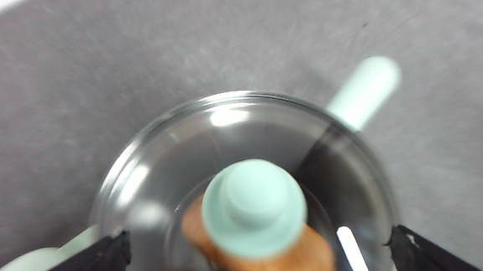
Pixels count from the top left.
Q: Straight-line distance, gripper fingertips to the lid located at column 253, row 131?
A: Distance from the claw tips to the lid located at column 253, row 131 is estimated at 13 centimetres.
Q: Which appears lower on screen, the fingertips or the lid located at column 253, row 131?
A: In the photo, the fingertips appear lower than the lid located at column 253, row 131.
